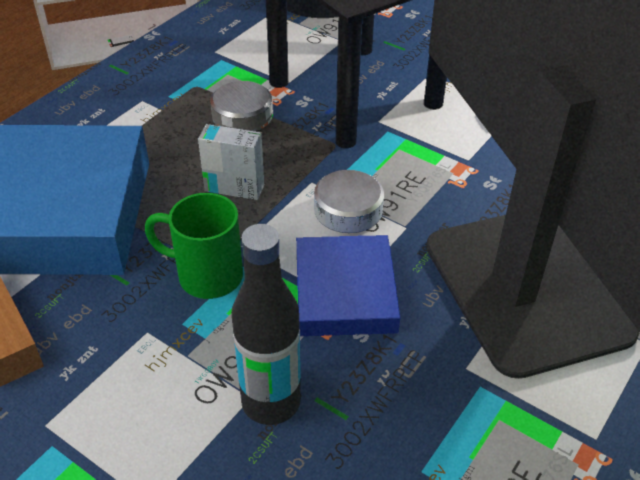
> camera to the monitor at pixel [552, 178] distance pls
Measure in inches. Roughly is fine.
I'd say 30 inches.
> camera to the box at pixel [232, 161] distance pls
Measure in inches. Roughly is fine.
I'd say 39 inches.
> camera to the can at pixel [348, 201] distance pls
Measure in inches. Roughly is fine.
I'd say 38 inches.
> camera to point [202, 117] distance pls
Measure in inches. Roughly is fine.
I'd say 45 inches.
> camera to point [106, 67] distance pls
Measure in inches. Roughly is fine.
I'd say 48 inches.
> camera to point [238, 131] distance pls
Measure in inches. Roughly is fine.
I'd say 39 inches.
